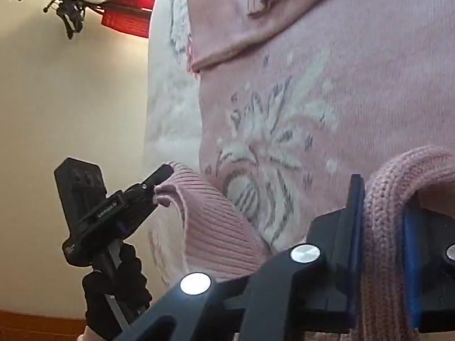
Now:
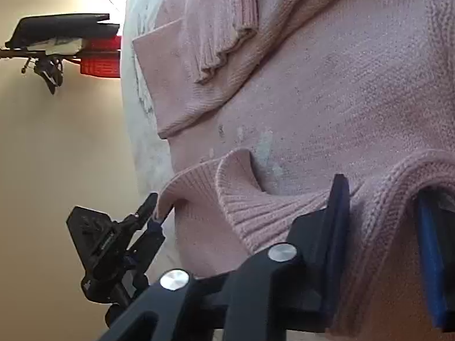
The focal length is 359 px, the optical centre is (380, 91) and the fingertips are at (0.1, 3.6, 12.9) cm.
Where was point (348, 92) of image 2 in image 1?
[425, 5]
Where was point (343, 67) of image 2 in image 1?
out of view
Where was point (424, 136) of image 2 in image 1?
out of view
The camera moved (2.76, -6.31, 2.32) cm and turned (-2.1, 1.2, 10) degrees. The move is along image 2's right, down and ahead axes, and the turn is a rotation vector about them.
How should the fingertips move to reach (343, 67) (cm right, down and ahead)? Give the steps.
In image 1: out of view, so can't triangulate
Depth ≈ 18.2 cm
Right of the camera = (x − centre x) × depth ÷ focal length = (343 − 380) × 18.2 ÷ 359 = -1.9 cm
Down from the camera = (y − centre y) × depth ÷ focal length = (67 − 91) × 18.2 ÷ 359 = -1.2 cm
From the fingertips = (right, down, depth) − fingertips = (-1.9, -1.2, 18.2) − (0.1, 3.6, 12.9) = (-2.0, -4.8, 5.3) cm
Would the fingertips close on that exact spot? no
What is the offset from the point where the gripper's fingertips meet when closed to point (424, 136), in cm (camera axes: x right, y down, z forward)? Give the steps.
In image 1: out of view, so can't triangulate
Depth ≈ 14.0 cm
Right of the camera = (x − centre x) × depth ÷ focal length = (424 − 380) × 14.0 ÷ 359 = 1.7 cm
Down from the camera = (y − centre y) × depth ÷ focal length = (136 − 91) × 14.0 ÷ 359 = 1.8 cm
From the fingertips = (right, down, depth) − fingertips = (1.7, 1.8, 14.0) − (0.1, 3.6, 12.9) = (1.6, -1.8, 1.1) cm
Would the fingertips close on that exact spot? no
